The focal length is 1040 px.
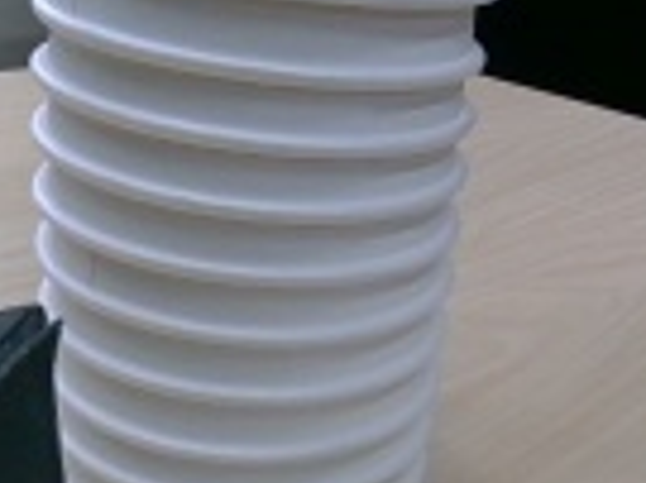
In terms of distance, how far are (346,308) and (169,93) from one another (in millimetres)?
50

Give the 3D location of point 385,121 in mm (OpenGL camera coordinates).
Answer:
(11, 20, -179)

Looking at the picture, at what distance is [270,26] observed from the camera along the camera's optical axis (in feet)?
0.554

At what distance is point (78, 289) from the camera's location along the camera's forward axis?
19.6cm

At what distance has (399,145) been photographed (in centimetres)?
18.1

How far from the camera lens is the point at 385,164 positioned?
7.16 inches

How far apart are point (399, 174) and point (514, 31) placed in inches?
26.89

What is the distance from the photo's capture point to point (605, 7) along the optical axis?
0.781 meters

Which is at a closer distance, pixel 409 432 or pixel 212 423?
pixel 212 423

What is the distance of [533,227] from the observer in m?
0.407

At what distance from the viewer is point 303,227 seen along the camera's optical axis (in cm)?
17.9

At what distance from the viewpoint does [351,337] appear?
0.190m

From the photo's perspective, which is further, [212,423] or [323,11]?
[212,423]

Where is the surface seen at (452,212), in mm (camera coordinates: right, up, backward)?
(27, 6, -212)

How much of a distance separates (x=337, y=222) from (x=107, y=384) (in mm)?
57

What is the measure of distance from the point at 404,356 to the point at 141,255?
5.7 cm

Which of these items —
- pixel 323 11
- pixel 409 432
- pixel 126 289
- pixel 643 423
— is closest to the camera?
pixel 323 11

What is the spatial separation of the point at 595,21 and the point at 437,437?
23.88 inches

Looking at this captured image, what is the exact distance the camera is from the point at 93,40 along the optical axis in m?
0.177

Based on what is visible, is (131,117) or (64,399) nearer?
(131,117)

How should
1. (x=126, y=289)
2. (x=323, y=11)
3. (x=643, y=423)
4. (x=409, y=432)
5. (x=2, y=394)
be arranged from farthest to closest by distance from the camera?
(x=643, y=423) → (x=409, y=432) → (x=126, y=289) → (x=323, y=11) → (x=2, y=394)

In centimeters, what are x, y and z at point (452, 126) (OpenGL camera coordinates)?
(2.4, 2.1, -19.4)

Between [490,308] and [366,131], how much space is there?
6.42 inches
